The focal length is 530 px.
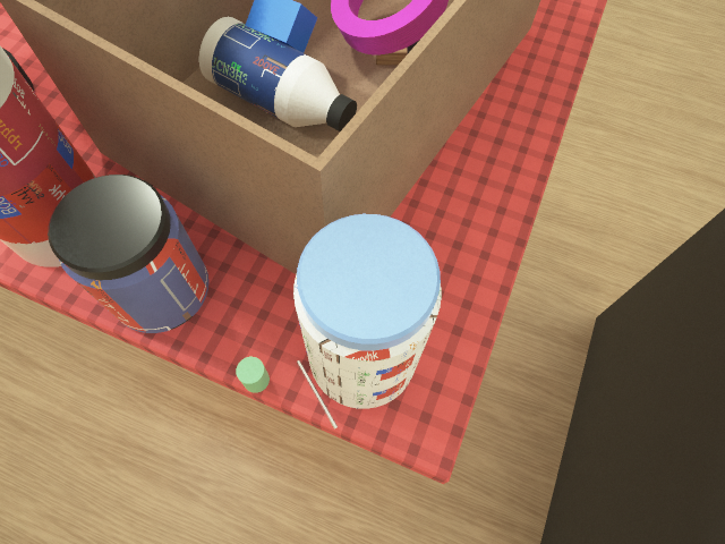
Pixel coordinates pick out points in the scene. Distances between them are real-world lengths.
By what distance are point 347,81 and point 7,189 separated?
31.7 cm

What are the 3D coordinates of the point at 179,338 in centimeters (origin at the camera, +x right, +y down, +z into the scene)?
(-14.4, 5.2, 41.7)

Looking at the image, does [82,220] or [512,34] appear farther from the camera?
[512,34]

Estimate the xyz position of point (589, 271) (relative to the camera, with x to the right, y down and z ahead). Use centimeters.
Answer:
(62.2, -0.2, 145.5)

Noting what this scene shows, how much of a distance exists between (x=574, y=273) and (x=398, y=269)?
4.262ft

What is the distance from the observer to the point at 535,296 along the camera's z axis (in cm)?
141.9

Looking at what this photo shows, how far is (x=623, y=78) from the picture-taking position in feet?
5.801

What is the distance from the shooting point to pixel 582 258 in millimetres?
1471

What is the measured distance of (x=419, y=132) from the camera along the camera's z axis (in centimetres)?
41.0

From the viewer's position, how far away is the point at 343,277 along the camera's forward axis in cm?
27.6

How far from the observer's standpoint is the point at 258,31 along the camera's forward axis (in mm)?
479

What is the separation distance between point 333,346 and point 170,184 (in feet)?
0.820

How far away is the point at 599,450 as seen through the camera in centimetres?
104.2

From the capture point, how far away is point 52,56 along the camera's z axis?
1.224 ft

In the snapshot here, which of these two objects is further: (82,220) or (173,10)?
(173,10)

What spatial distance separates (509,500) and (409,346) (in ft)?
3.542

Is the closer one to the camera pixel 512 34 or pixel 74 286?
pixel 74 286
